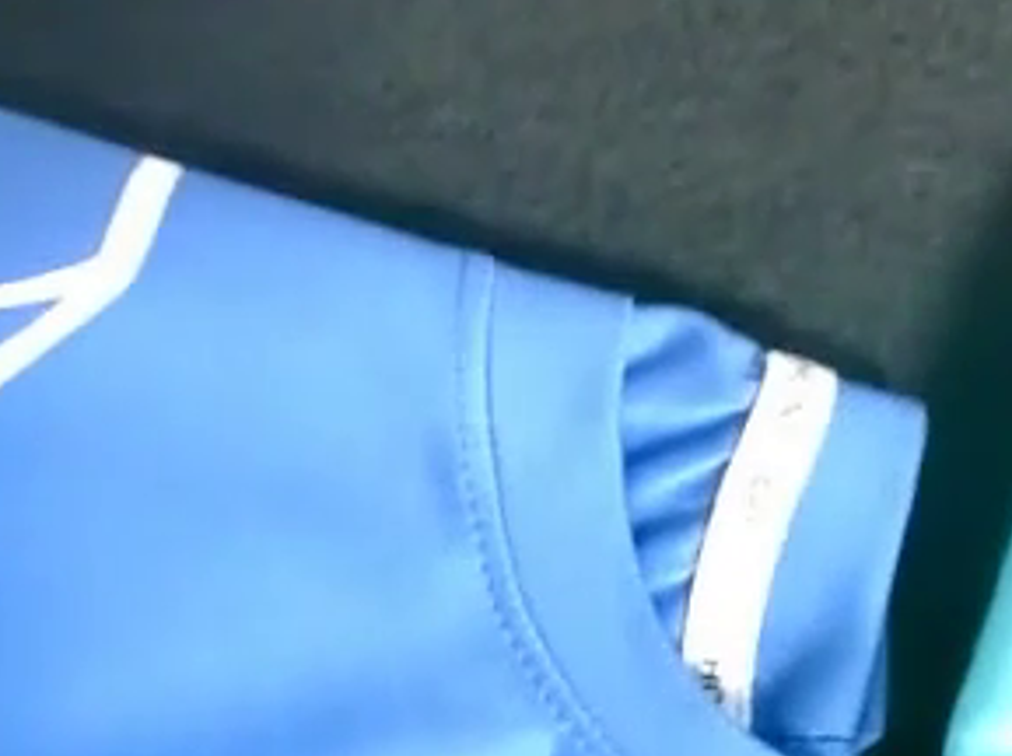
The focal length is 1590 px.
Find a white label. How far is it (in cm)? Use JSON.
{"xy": [751, 523], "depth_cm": 23.6}
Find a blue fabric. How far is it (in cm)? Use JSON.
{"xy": [26, 523], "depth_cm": 23.6}
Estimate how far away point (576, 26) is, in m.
0.240
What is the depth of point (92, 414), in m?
0.233
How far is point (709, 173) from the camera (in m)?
0.243
